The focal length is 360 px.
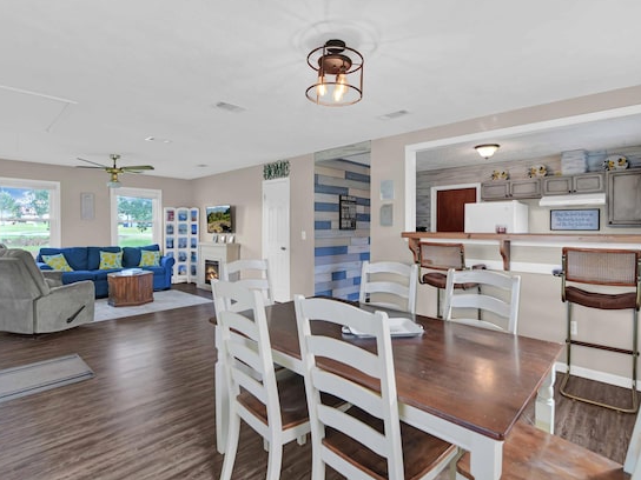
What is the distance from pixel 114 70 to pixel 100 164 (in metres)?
4.43

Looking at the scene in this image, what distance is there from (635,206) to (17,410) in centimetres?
666

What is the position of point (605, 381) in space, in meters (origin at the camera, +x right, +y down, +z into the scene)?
(2.43, 1.21, 3.04)

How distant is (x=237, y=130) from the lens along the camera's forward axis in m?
4.26

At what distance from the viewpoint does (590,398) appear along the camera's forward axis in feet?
9.04

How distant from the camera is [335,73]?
2378 mm

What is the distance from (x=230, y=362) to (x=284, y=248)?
14.1ft

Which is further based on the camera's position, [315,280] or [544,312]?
[315,280]

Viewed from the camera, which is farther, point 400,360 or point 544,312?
point 544,312

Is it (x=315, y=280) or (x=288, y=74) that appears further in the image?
(x=315, y=280)

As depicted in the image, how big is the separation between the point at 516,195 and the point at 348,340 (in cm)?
492

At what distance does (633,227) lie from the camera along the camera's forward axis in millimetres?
4666

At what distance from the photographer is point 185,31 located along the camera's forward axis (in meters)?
2.13

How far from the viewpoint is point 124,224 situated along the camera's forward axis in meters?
7.68

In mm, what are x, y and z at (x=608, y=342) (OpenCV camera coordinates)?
(2444, 875, 3026)

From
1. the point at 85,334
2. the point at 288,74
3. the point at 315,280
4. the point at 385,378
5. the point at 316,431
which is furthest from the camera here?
the point at 315,280

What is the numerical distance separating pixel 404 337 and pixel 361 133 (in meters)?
3.13

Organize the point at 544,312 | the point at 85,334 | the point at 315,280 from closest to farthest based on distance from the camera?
1. the point at 544,312
2. the point at 85,334
3. the point at 315,280

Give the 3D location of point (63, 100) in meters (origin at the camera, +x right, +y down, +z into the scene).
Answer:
(-2.31, -1.25, 3.27)

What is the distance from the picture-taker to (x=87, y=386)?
296 cm

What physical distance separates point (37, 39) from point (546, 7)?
292 centimetres

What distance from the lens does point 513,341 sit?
1738 mm

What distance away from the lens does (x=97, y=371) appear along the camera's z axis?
3.27 metres
